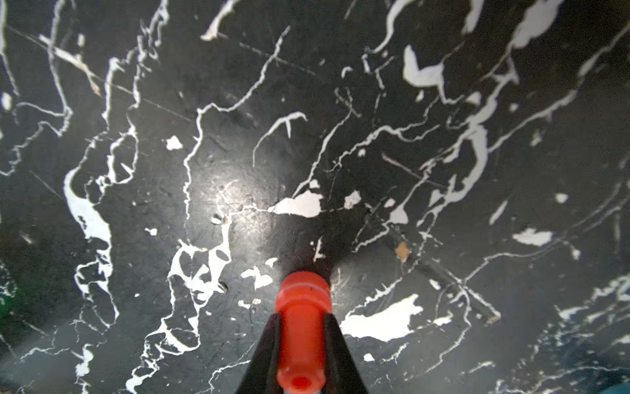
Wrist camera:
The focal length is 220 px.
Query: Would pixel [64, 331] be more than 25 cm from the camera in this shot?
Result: no
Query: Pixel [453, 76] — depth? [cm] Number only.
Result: 6.3
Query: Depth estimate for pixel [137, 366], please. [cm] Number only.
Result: 13.3
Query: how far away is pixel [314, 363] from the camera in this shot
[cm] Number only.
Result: 6.9
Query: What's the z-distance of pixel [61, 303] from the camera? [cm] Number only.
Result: 11.2
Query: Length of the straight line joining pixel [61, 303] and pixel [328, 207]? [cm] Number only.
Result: 14.5
